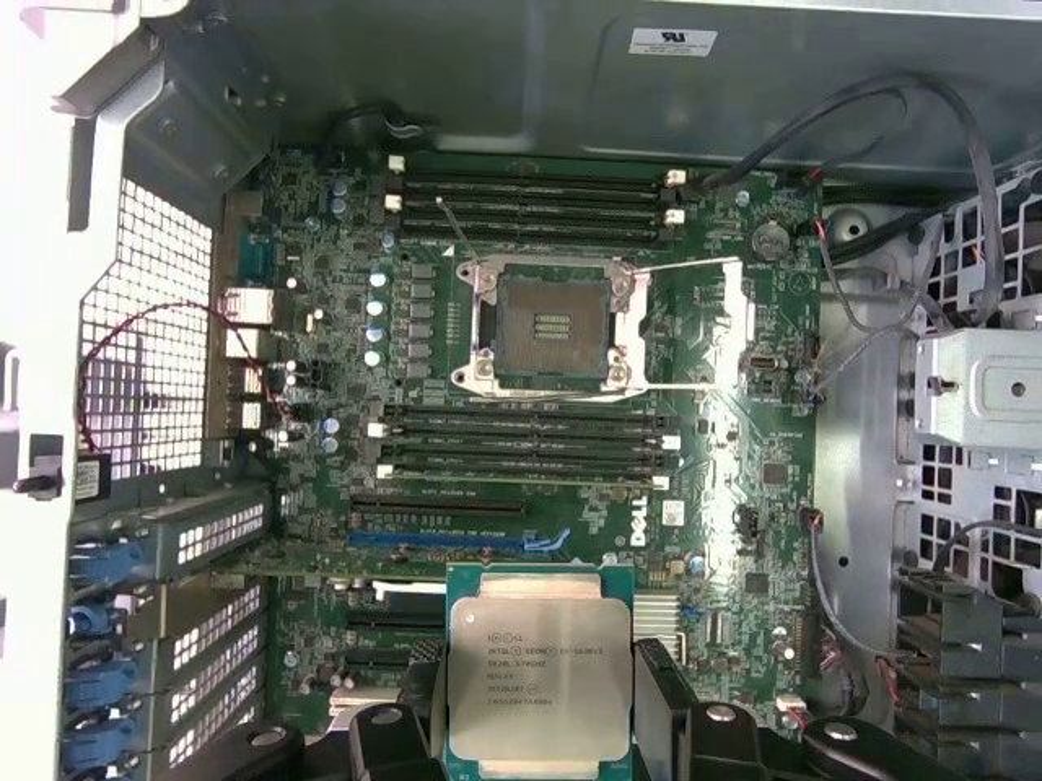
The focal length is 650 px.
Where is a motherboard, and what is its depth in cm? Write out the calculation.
Position in the image: (538, 358)
Endpoints: (252, 441), (813, 445)
Size in the image = sqrt((813 - 252)^2 + (445 - 441)^2) = 561 px
Actual size: about 29.7 cm
Depth = focal length * actual size / size in the image = 650 * 29.7 / 561 = 34.4 cm
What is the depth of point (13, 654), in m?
0.185
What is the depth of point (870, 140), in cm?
30.6
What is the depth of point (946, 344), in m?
0.260
